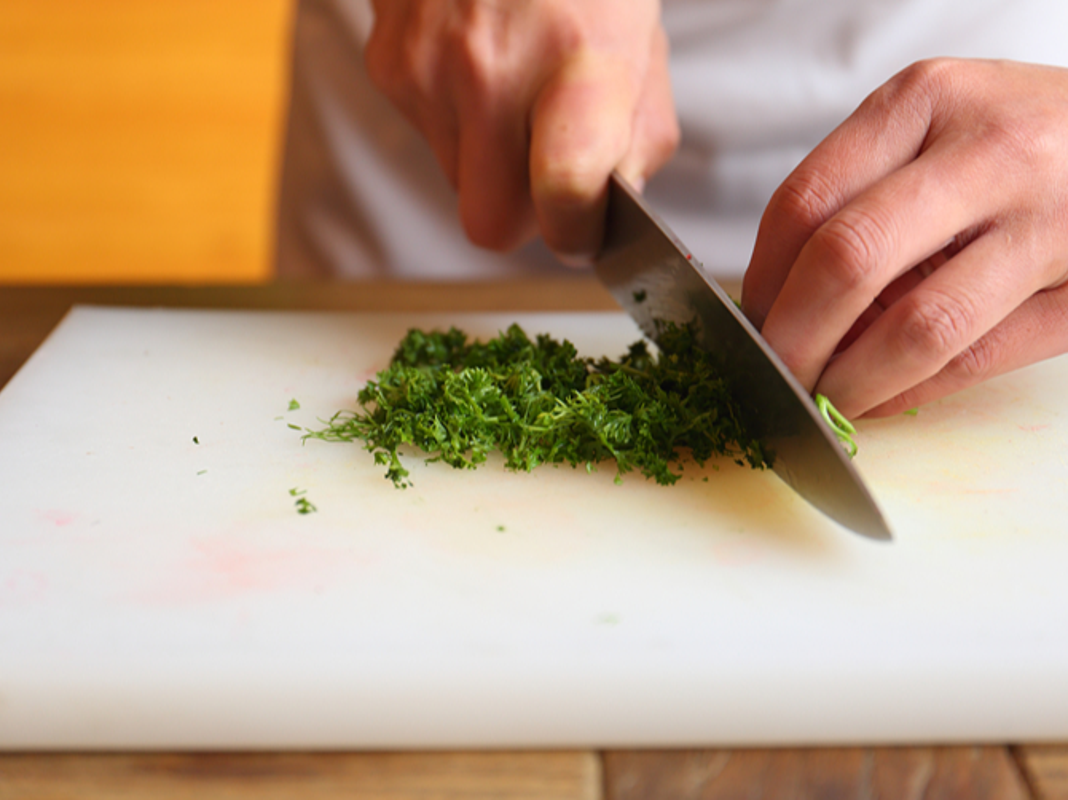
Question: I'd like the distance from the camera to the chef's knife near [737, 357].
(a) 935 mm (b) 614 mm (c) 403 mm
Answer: (c) 403 mm

